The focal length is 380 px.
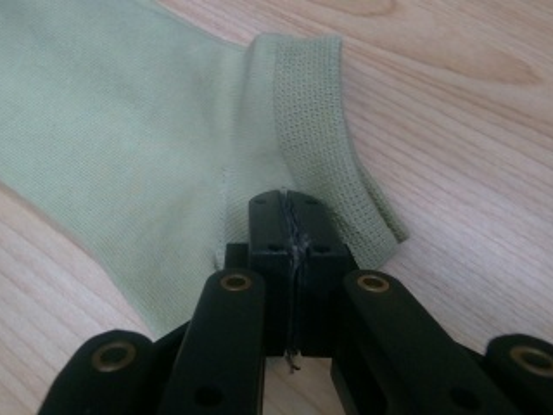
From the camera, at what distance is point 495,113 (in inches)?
4.95

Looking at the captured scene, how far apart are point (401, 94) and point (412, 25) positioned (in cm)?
2.6

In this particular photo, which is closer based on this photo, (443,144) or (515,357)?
(515,357)

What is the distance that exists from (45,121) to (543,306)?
166 mm

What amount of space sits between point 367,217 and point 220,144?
1.81 inches

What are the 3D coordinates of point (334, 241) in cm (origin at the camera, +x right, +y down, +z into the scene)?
(1.2, 0.7, 8.0)

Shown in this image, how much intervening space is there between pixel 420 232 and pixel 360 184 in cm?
3.4

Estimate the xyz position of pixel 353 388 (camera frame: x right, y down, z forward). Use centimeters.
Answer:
(1.4, 3.4, 7.2)

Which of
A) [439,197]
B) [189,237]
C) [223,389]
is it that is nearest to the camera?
[223,389]

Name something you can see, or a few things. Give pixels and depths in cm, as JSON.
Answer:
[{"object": "ribbed cuff", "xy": [311, 111], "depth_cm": 9.7}, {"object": "sock", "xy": [113, 111], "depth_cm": 12.2}]

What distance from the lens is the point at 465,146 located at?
4.85 inches

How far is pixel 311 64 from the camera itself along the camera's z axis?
99 mm

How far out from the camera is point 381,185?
12.0 cm

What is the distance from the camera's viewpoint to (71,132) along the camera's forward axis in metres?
0.120

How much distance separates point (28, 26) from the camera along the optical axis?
0.409 ft

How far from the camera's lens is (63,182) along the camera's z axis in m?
0.118

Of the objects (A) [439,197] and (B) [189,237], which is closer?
(B) [189,237]

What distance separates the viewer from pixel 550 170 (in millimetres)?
123
